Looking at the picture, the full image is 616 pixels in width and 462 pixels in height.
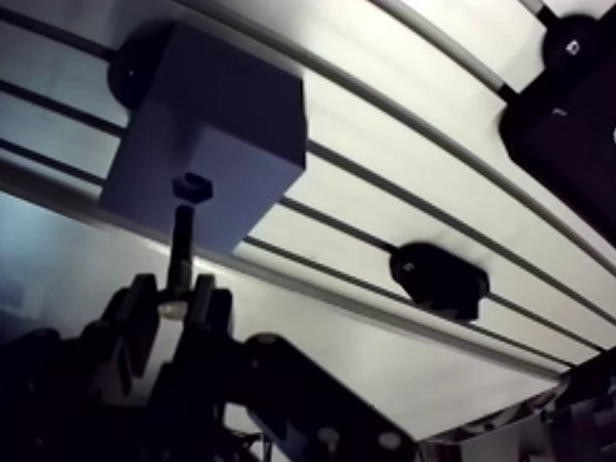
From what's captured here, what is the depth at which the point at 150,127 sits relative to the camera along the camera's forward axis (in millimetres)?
185

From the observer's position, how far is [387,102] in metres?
0.271

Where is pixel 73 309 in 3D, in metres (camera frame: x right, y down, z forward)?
(-0.220, 0.074, 0.413)

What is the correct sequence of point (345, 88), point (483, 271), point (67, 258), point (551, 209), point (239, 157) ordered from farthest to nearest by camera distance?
point (483, 271) → point (67, 258) → point (551, 209) → point (345, 88) → point (239, 157)

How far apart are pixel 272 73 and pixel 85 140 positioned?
130mm

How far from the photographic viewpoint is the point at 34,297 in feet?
1.313

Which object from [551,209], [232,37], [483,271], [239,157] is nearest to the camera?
[239,157]

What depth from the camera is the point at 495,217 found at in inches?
13.28

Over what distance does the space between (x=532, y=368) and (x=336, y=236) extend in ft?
1.237

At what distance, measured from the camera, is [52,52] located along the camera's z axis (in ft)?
0.738

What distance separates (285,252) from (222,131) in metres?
0.196

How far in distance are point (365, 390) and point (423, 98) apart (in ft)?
1.335

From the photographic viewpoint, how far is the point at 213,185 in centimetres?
21.3

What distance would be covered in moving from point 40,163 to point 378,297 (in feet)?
0.970

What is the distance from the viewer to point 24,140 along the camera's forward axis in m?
0.272

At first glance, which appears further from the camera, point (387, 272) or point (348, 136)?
point (387, 272)

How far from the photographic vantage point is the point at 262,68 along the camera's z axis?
0.234 m

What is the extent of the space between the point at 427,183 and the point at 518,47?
0.365 ft

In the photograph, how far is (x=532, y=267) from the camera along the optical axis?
399 millimetres

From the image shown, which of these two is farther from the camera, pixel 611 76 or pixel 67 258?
pixel 67 258

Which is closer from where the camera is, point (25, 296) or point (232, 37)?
point (232, 37)

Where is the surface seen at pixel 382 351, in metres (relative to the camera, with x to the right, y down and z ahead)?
(0.077, 0.123, 0.482)

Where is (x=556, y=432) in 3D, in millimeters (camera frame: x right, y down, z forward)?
(2177, 1695, 3498)
